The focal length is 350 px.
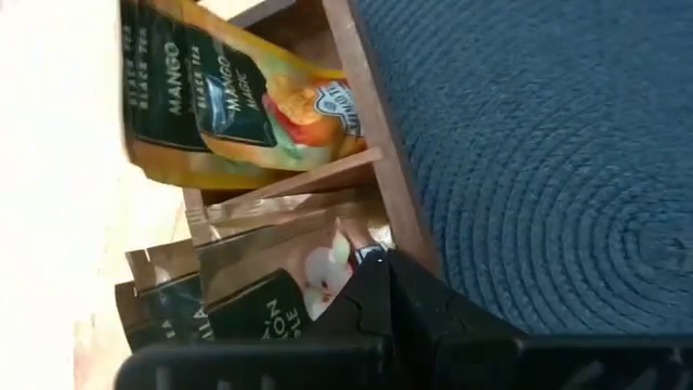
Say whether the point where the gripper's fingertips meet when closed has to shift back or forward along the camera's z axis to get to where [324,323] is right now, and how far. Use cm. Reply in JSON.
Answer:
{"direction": "back", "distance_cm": 4.7}

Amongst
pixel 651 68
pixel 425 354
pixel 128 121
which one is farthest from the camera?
pixel 651 68

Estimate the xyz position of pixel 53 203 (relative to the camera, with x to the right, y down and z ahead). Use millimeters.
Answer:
(-183, 3, 214)

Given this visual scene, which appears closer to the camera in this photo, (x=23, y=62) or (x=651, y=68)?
(x=651, y=68)

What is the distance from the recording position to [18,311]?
0.21 m

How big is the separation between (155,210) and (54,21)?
155mm

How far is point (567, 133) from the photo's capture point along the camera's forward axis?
12.9 cm

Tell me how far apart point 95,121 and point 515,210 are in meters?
0.23

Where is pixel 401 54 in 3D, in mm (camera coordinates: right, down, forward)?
(23, -63, 152)

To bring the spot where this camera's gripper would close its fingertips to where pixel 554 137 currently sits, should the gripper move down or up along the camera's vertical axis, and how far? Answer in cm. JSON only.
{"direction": "up", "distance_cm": 4.2}

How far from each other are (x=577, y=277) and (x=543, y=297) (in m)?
0.01

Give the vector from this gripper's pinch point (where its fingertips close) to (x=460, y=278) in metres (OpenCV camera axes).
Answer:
(0.034, 0.013, 0.029)

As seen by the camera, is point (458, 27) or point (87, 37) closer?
point (458, 27)

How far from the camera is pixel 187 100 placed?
0.10 m

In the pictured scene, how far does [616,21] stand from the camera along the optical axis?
0.416ft

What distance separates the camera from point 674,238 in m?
0.12

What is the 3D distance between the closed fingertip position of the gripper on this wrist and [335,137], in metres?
0.04

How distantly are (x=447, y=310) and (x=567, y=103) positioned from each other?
0.347 ft

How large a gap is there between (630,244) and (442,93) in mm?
88

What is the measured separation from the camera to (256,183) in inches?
4.62

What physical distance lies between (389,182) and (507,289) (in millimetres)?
68

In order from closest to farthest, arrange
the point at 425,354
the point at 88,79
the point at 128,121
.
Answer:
the point at 425,354 → the point at 128,121 → the point at 88,79

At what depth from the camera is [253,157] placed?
113 millimetres

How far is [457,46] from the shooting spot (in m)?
0.14

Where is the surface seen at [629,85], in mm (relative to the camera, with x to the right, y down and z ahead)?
(100, -41, 124)

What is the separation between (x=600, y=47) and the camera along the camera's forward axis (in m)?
0.13

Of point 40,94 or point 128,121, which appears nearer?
point 128,121
